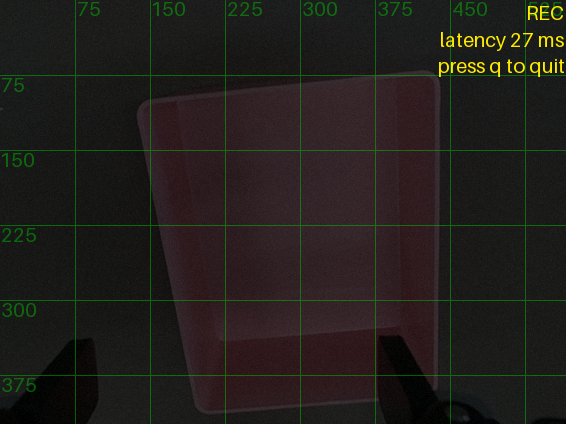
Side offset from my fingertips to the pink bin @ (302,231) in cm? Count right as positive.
5.1

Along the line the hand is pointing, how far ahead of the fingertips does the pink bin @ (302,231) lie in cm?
35.2

